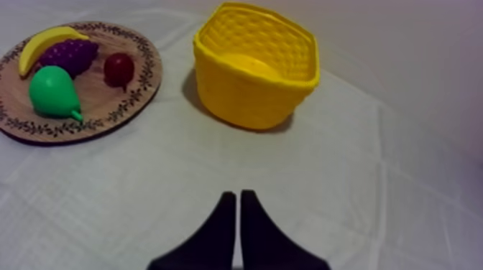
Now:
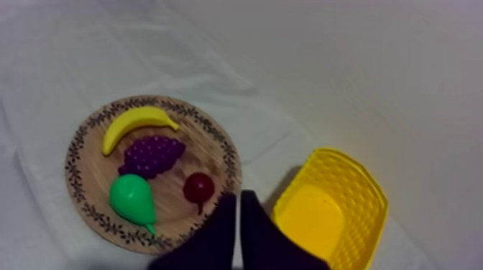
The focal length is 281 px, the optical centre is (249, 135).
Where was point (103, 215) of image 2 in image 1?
[27, 122]
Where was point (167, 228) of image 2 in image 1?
[94, 112]
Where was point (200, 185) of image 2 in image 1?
[118, 61]
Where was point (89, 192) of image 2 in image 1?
[11, 109]
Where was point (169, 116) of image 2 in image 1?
[79, 32]
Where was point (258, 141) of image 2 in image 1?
[168, 33]
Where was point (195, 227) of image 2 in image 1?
[123, 103]
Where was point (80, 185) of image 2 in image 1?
[2, 107]
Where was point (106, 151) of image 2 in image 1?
[22, 72]
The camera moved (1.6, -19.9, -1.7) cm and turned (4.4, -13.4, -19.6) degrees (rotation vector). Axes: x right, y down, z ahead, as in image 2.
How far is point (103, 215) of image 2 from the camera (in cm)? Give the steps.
In image 1: (27, 122)
Lens distortion: too large to triangulate
Estimated depth ≈ 36.6 cm
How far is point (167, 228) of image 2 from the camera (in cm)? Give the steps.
In image 1: (94, 112)
Lens distortion: too large to triangulate
Estimated depth ≈ 39.3 cm
